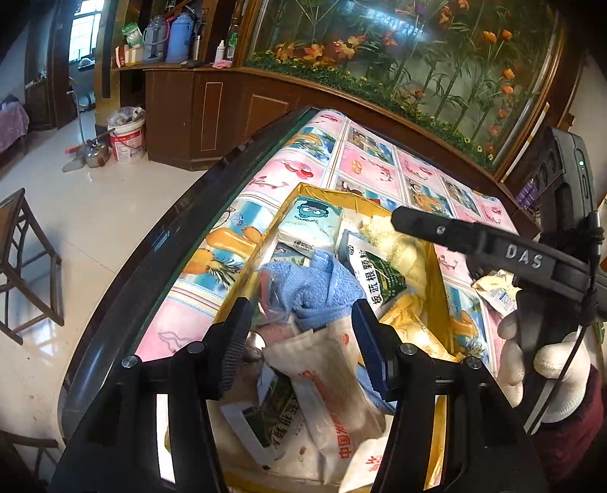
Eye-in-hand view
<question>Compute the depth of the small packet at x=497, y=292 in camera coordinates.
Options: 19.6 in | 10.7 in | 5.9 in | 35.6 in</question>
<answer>10.7 in</answer>
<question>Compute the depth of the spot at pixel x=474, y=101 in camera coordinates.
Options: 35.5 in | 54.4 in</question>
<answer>35.5 in</answer>
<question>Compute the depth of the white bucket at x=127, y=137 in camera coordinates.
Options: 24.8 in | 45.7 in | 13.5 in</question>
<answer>45.7 in</answer>
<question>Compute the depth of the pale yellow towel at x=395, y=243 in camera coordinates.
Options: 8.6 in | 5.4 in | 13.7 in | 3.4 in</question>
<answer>8.6 in</answer>
